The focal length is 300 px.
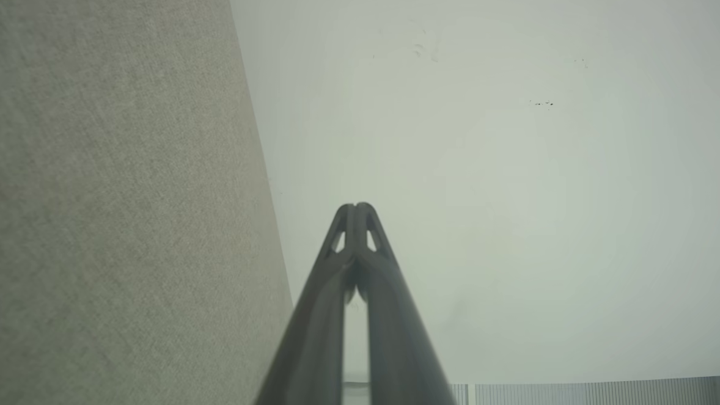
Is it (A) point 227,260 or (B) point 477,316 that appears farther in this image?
(B) point 477,316

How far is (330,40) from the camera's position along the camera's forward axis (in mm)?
502

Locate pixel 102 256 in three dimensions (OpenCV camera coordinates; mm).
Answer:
(-138, 29, 158)

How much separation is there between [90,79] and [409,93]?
48.7cm

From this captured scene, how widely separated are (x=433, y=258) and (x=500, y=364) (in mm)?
499

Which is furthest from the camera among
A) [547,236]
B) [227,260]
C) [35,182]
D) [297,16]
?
[547,236]

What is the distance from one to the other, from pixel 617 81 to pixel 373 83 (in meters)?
0.448

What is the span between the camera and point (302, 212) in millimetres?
723

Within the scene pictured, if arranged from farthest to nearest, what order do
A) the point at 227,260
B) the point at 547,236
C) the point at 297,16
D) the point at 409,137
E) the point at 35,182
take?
the point at 547,236 → the point at 409,137 → the point at 297,16 → the point at 227,260 → the point at 35,182

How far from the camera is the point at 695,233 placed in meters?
0.703

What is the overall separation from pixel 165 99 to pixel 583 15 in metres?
0.612

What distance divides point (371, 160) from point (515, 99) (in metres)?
0.302

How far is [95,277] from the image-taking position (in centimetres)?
15.5

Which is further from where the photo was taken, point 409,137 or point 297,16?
point 409,137

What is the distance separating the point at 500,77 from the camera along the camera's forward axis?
529 millimetres

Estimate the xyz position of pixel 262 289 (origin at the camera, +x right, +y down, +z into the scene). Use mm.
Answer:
(-124, 110, 384)

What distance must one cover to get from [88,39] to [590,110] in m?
0.718

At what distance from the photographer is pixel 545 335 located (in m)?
0.902

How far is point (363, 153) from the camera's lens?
626 millimetres

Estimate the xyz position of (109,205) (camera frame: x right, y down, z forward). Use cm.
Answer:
(-13.7, 0.2, 16.1)

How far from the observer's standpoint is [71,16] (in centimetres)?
13.3

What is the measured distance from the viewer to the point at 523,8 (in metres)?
0.463

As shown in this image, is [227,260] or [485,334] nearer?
[227,260]
